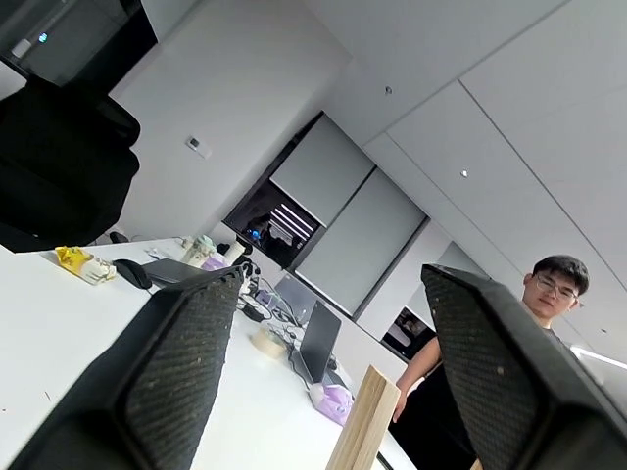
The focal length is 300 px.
Question: Estimate depth: the point at column 18, row 415.
Answer: 265 mm

Question: i need the depth for the point at column 24, row 118
Answer: 1103 mm

Question: camera to the point at column 27, row 166 distance pls
Answer: 1128 mm

Question: Quick one: depth of the point at column 25, row 210?
Answer: 1126 mm

Question: Please report the distance between the lens and the point at column 160, row 257.
Answer: 1049 mm

